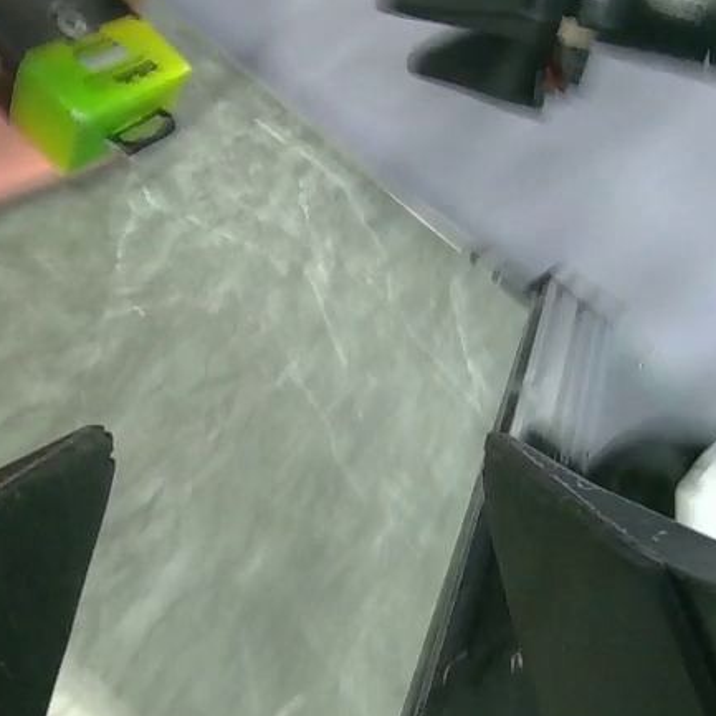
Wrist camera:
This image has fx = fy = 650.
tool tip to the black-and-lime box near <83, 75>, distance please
13.2 inches
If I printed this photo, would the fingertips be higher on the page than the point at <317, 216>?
no
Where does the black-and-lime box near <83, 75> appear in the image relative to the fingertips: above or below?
above
